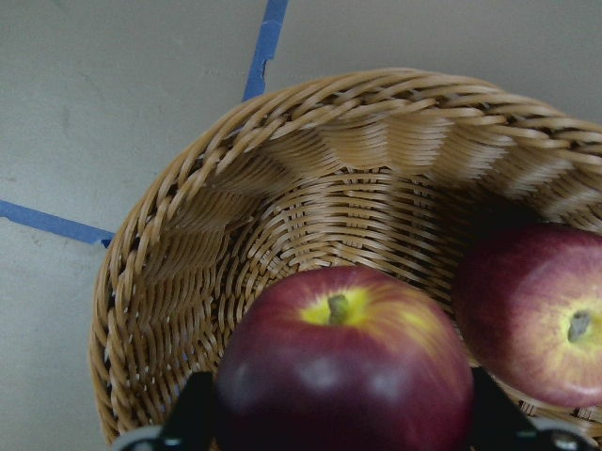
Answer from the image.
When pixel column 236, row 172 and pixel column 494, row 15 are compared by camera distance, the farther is pixel column 494, row 15.
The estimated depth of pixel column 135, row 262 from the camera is 7 inches.
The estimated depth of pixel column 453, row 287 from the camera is 8 inches.
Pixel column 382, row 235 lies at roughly 9 inches from the camera.
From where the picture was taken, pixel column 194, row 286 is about 9 inches away.
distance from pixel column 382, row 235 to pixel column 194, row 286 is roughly 4 inches
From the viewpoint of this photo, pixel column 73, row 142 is 9 inches away.
